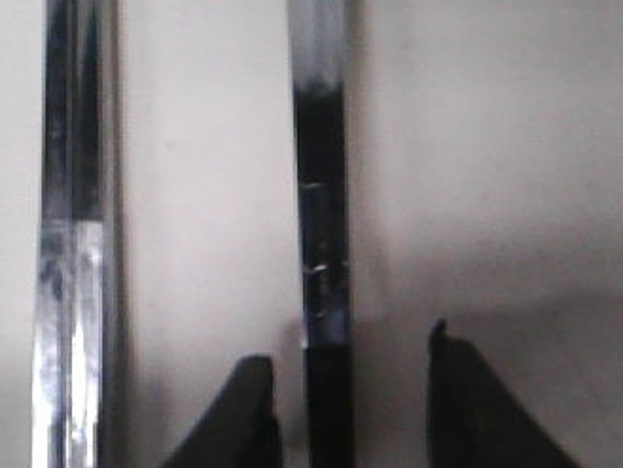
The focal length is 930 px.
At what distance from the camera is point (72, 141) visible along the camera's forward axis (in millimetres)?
133

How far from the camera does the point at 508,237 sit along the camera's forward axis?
128 mm

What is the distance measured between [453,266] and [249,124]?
0.035 meters

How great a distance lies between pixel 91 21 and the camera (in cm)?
13.3

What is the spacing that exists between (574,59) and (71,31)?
0.232 ft

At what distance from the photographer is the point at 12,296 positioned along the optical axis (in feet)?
0.454

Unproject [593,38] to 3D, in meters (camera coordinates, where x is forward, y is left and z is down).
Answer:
(0.124, -0.038, -0.026)

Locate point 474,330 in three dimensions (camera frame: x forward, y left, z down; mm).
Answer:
(129, -22, 13)

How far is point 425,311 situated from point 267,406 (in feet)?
0.106

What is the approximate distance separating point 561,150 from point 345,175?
30 mm

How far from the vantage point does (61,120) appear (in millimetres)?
133

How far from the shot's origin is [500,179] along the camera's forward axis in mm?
127

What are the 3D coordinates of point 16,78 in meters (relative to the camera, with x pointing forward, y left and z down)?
(0.136, 0.043, -0.023)

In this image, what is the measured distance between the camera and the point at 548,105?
0.412ft

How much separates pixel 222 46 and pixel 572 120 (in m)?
0.050

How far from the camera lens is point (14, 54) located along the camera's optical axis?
0.136 m

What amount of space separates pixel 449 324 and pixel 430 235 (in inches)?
0.49

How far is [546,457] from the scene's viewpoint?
0.285 ft
